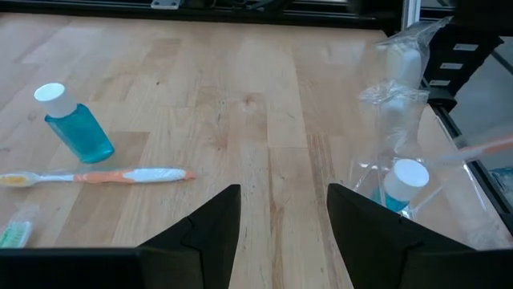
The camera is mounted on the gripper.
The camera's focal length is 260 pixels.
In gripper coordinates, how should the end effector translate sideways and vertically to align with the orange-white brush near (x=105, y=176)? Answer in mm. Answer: Left 167 mm and down 62 mm
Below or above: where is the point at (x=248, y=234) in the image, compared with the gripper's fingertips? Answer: Below
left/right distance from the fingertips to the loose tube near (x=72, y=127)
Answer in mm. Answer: Left 181 mm
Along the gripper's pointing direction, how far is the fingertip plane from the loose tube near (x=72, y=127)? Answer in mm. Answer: Approximately 130 mm
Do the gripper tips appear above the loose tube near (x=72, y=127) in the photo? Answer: No
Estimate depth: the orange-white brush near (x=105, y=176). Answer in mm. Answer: Approximately 263 mm
